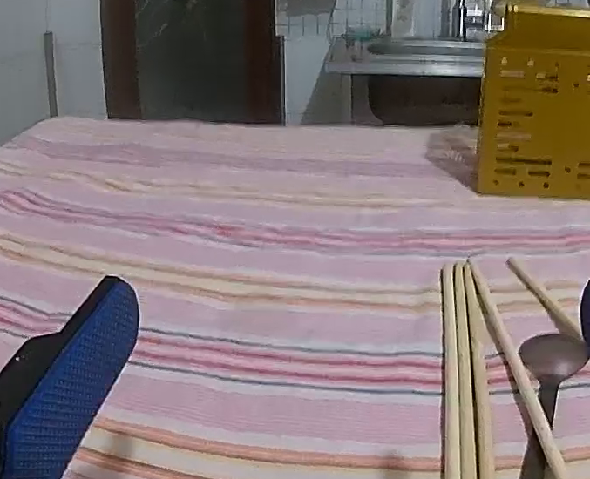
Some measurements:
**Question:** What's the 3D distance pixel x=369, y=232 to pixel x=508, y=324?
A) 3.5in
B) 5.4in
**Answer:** B)

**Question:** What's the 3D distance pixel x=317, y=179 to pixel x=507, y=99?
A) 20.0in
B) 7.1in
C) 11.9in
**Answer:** B)

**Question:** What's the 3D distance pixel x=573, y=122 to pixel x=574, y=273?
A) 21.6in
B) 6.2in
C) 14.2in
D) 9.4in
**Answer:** B)

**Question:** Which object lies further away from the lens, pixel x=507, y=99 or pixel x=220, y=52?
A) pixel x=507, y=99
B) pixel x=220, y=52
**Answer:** B)

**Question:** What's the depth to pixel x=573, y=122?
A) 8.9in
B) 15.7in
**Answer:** B)

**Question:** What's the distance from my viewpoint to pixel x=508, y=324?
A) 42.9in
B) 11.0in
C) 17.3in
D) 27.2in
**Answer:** B)

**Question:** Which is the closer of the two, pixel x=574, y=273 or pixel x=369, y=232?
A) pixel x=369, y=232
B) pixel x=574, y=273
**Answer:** B)

